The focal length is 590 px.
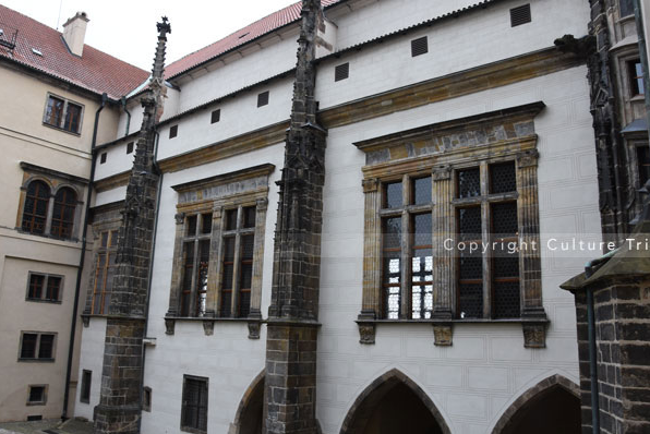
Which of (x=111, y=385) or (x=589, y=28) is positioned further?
(x=111, y=385)

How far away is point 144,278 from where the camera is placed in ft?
55.1

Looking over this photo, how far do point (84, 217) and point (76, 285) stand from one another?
232 centimetres

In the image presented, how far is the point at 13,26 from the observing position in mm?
21274

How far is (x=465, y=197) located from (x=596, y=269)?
15.8 feet

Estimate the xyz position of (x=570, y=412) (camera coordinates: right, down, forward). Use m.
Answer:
(5.17, 4.11, 12.53)

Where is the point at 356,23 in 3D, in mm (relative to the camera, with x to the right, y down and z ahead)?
(818, -5101, 15641)

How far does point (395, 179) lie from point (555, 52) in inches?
147

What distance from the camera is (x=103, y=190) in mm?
20332

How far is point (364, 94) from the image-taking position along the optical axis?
12.7 metres

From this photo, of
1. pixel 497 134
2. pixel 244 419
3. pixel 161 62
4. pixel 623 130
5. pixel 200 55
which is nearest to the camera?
pixel 623 130

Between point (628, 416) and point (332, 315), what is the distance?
292 inches

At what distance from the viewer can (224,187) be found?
15.5 meters

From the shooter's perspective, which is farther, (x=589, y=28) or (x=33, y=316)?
(x=33, y=316)

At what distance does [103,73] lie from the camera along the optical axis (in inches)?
906

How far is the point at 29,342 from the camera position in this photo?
60.6ft

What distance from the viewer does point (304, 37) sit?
44.3ft

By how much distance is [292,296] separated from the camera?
1184 cm

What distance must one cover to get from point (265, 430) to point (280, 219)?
4.16 metres

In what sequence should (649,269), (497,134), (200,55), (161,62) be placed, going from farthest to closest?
(200,55), (161,62), (497,134), (649,269)

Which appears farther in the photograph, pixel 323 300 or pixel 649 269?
pixel 323 300

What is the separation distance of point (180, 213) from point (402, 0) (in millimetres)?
8196

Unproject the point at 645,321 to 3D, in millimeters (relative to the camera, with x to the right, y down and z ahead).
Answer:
(2827, 920, 5270)
